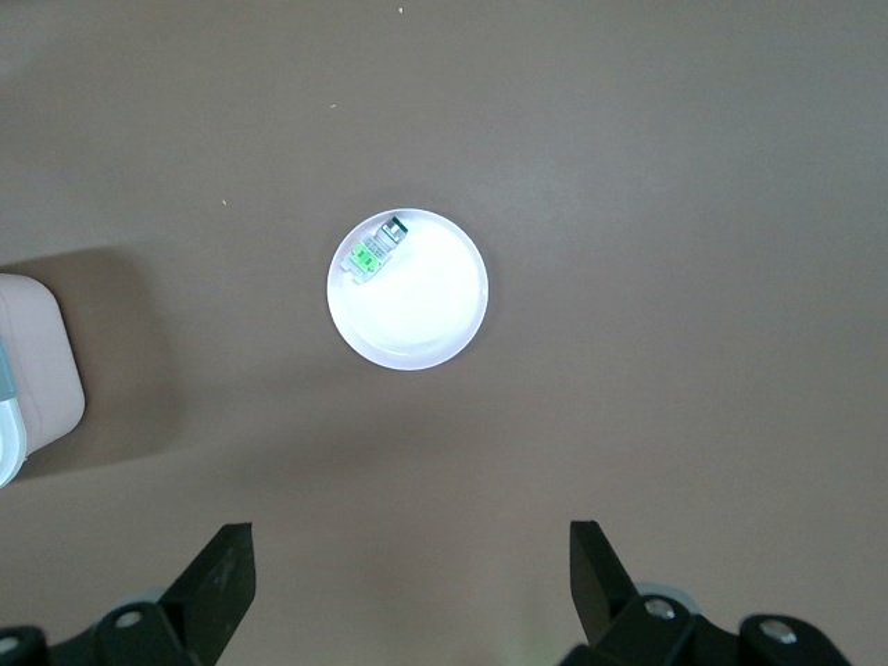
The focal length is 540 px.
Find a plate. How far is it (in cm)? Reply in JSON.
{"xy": [414, 315], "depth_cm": 63.4}
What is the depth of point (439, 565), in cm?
67.7
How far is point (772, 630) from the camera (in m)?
0.095
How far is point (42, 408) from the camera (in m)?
0.557
